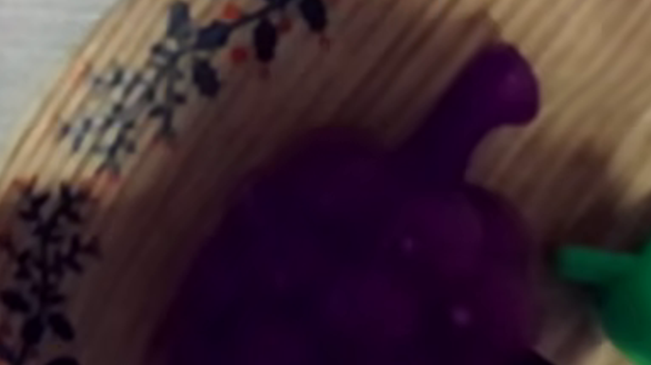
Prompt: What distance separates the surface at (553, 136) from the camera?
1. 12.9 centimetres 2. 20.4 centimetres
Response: 1. 12.9 centimetres

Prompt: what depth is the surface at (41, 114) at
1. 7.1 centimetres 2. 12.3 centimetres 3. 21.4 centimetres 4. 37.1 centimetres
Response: 2. 12.3 centimetres

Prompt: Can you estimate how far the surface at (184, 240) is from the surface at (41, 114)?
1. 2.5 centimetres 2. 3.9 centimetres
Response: 2. 3.9 centimetres

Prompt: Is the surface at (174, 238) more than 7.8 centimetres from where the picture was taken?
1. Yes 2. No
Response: 1. Yes

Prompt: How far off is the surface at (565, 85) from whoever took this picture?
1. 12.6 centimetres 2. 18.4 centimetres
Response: 1. 12.6 centimetres

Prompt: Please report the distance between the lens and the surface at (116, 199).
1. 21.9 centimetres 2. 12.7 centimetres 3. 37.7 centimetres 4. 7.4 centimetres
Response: 2. 12.7 centimetres

